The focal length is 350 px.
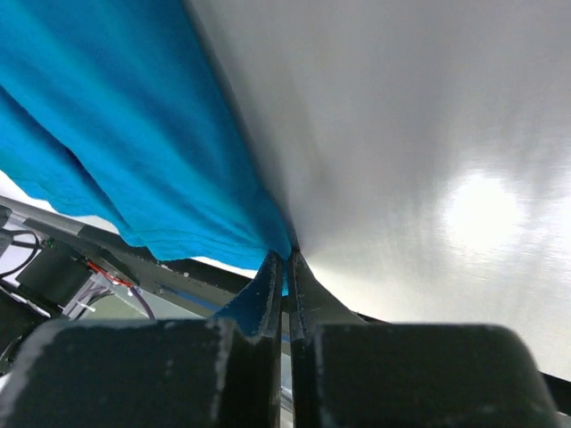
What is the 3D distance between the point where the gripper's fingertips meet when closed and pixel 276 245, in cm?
0.8

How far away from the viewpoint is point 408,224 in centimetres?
10.9

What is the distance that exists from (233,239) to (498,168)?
0.11 m

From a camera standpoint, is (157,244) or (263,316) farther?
(157,244)

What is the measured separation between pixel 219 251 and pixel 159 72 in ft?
0.32

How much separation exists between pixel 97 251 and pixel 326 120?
35.3cm

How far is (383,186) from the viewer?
10.1cm

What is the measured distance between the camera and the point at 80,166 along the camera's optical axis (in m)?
0.19

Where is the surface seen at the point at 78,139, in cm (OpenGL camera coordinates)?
(-8.8, 3.1, -14.6)

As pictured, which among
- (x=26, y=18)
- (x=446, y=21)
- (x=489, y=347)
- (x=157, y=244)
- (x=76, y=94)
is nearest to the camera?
(x=489, y=347)

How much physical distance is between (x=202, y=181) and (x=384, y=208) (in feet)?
0.22

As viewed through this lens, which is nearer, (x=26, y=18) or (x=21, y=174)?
(x=26, y=18)

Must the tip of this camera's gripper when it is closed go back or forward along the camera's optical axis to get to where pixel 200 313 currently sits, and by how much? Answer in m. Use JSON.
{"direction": "forward", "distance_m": 0.233}

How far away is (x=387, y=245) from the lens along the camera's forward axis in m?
0.12

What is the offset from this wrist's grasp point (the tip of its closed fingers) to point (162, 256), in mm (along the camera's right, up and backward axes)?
(-74, -8, -59)

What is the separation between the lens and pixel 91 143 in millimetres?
145

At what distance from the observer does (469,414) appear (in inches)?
1.20

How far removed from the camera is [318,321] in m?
0.08

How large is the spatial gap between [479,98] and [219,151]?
76 mm

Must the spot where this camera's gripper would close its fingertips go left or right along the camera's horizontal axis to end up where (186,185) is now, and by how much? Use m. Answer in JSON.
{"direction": "left", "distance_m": 0.040}

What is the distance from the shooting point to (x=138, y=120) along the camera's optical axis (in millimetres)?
119

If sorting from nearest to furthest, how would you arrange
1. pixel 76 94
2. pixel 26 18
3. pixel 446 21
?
pixel 446 21, pixel 26 18, pixel 76 94

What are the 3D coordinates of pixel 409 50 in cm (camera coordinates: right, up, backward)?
(2.3, 3.1, -6.7)

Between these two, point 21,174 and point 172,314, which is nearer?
point 21,174

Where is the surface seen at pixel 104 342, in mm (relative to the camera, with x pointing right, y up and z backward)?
(-18, -13, -35)

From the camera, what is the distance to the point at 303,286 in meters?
0.10

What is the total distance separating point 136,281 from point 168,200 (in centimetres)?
28.8
